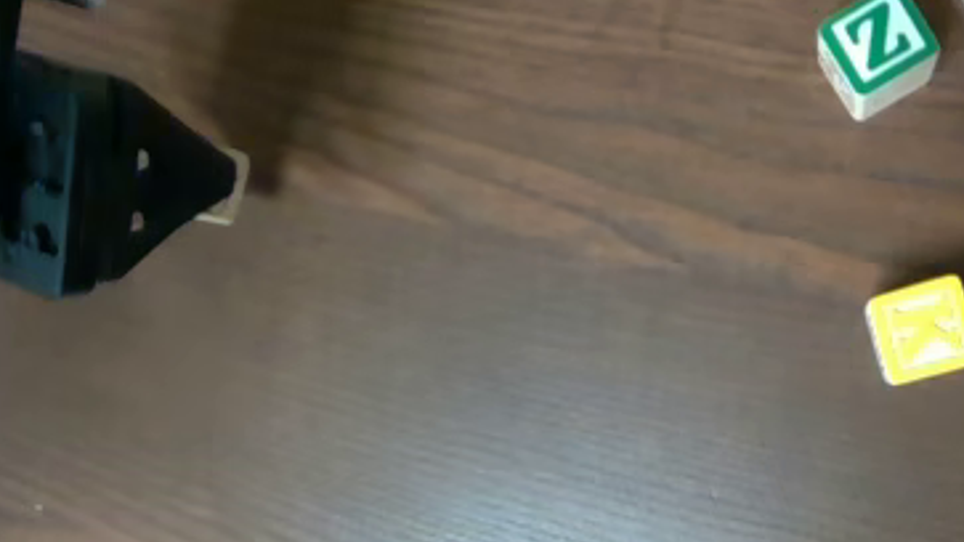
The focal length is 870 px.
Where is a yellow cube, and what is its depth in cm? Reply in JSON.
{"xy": [922, 330], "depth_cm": 28.5}
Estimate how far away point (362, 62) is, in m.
0.37
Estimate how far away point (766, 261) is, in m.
0.33
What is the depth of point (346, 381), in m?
0.38
